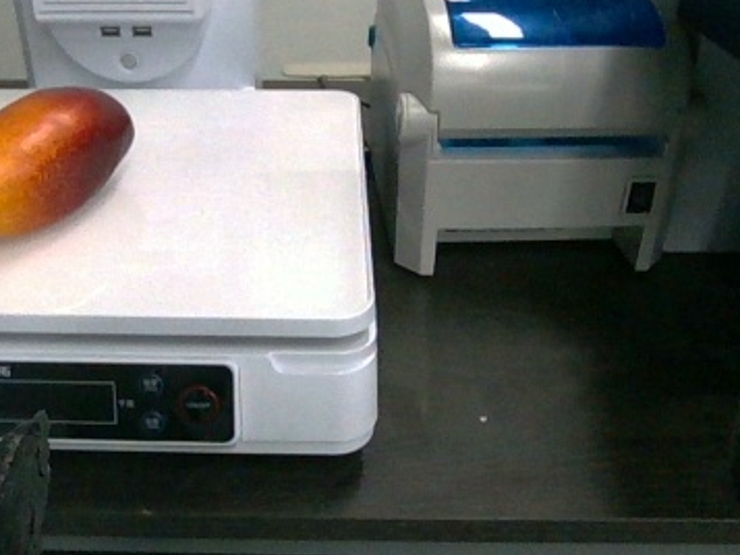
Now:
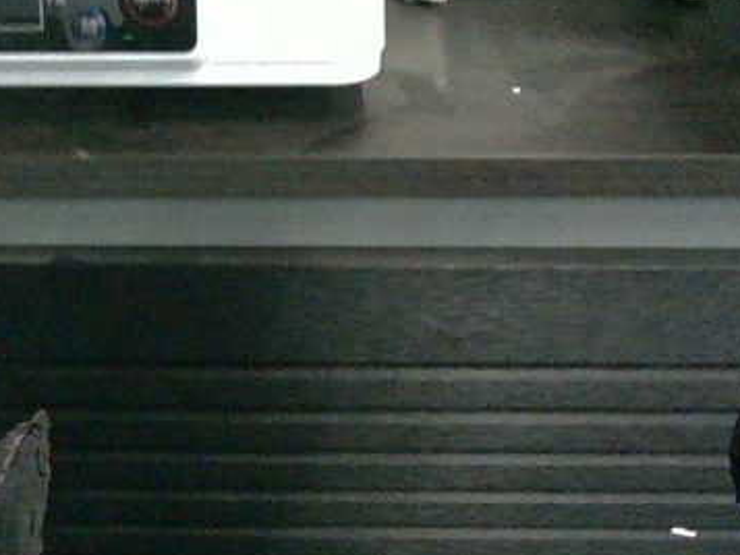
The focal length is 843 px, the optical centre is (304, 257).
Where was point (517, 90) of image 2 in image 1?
[483, 419]
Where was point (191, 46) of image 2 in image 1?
[229, 437]
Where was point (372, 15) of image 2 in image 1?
[367, 400]
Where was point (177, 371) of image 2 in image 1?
out of view
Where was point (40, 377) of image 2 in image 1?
out of view
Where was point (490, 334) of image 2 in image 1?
out of view
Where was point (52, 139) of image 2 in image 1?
[122, 490]
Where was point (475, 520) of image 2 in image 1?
out of view
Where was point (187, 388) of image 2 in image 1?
out of view
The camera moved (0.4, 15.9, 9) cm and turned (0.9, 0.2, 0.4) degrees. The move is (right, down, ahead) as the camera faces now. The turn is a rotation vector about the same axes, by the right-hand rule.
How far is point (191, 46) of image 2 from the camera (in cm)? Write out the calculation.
Match in image 1: (229, 437)
Lens distortion: small
Corrected for the turn = (229, 437) rotated by (-0.9, -0.2, -0.4) degrees = (227, 451)
Disparity in y = 451 - 46 = 405 px
Pixels from centre = 451 - 257 = 194 px
Depth = (focal length * move down - pixels from centre * move ahead) / disparity = (843 * 15.9 - 194 * 9) / 405 = (13403.7 - 1746) / 405 = 11657.7 / 405 = 28.8 cm
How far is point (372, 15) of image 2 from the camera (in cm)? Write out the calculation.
Match in image 1: (367, 400)
Lens distortion: small
Corrected for the turn = (367, 400) rotated by (-0.9, -0.2, -0.4) degrees = (365, 413)
Disparity in y = 413 - 15 = 398 px
Pixels from centre = 413 - 257 = 156 px
Depth = (focal length * move down - pixels from centre * move ahead) / disparity = (843 * 15.9 - 156 * 9) / 398 = (13403.7 - 1404) / 398 = 11999.7 / 398 = 30.2 cm
